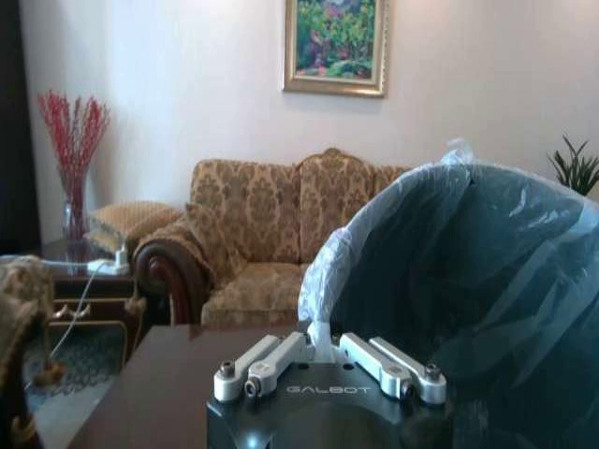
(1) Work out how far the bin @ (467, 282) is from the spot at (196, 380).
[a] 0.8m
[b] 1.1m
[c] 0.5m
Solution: a
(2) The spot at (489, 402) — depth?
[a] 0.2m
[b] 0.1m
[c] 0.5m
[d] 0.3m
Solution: d
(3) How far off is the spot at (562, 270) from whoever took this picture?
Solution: 0.2m
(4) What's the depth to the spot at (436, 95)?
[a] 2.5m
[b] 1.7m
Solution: a
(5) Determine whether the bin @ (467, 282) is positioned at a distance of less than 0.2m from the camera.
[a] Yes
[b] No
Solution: b
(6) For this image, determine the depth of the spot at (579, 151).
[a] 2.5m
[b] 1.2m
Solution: a
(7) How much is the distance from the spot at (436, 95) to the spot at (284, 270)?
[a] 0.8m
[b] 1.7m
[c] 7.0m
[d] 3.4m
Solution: b
